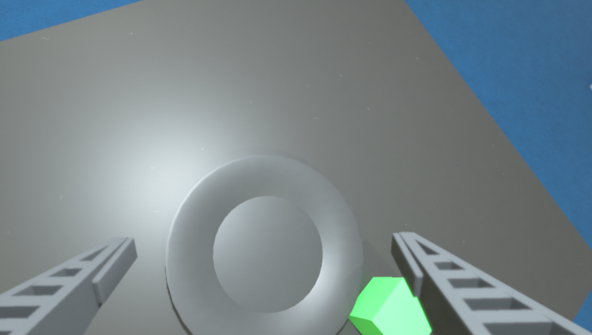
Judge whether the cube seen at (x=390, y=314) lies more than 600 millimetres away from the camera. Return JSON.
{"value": false}

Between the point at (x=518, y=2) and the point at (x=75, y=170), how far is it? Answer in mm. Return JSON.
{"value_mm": 2371}

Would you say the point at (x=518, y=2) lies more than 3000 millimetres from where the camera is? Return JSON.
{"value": false}

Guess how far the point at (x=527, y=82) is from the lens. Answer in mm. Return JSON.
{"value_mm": 1724}

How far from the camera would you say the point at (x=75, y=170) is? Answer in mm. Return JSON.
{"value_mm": 353}

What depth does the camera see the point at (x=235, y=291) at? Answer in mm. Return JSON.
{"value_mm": 368}

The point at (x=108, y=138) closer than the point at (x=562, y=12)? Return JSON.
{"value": true}

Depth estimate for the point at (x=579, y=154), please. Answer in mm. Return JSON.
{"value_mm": 1692}

